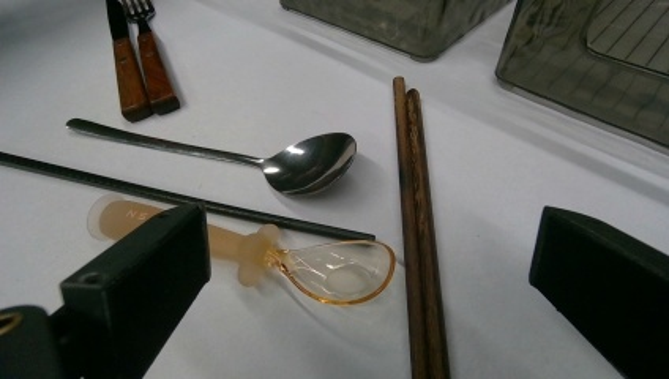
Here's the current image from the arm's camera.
**How far away from the viewer does the pale handle seen at (223, 243) sit?
a) 0.292 metres
b) 0.136 metres**
b) 0.136 metres

**Less than 0.16 metres between the lens and the surface at (333, 35)?
a) No
b) Yes**
a) No

**Which is nearer to the camera, would you say: the surface at (663, 223) or the surface at (300, 19)?
a) the surface at (663, 223)
b) the surface at (300, 19)**
a) the surface at (663, 223)

**what depth is the polished steel spoon seen at (308, 161) at
a) 0.095 metres
b) 0.240 metres
c) 0.151 metres
d) 0.382 metres**
c) 0.151 metres

**hey which is further back, the surface at (412, 217) or the surface at (139, 296)
a) the surface at (139, 296)
b) the surface at (412, 217)**
b) the surface at (412, 217)

**What is the distance between the camera and the surface at (218, 229)?
a) 0.295 metres
b) 0.142 metres**
b) 0.142 metres

